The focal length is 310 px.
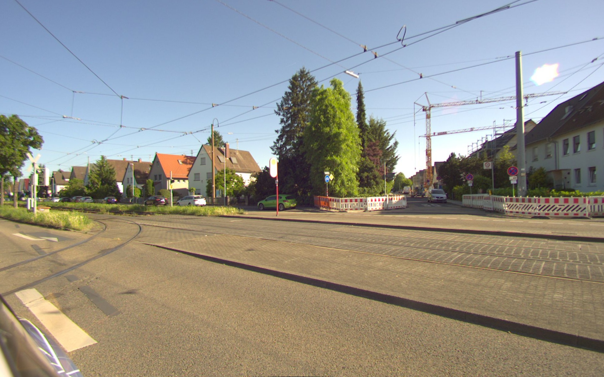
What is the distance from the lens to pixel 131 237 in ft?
37.2

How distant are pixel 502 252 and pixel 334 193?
2192cm

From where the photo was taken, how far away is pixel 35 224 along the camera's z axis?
1746 cm

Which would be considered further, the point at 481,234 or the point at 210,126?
the point at 210,126

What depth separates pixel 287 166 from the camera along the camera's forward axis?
3365 centimetres

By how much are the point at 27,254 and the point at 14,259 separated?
62 centimetres

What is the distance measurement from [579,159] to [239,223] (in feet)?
94.8

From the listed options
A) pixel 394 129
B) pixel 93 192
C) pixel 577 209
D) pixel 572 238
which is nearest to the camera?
pixel 572 238

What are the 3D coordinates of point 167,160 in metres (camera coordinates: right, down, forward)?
(-27.10, -5.56, 65.36)

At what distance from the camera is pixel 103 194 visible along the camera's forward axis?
72407mm

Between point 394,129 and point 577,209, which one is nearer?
point 577,209

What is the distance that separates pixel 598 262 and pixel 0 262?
12.9 metres

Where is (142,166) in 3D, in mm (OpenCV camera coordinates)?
(-37671, -5125, 76662)

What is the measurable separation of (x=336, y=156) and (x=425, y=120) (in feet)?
191

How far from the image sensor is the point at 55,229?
1514cm

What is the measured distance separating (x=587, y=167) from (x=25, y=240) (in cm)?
3641

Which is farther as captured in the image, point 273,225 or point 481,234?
point 273,225

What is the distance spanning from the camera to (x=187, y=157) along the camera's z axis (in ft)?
228

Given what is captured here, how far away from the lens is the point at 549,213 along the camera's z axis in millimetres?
16266

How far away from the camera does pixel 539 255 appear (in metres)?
6.82

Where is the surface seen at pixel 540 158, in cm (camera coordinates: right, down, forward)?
(2567, -294, 3309)

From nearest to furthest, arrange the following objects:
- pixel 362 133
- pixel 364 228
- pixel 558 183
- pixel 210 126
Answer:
pixel 364 228, pixel 558 183, pixel 362 133, pixel 210 126

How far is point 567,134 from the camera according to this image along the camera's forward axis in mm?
28153
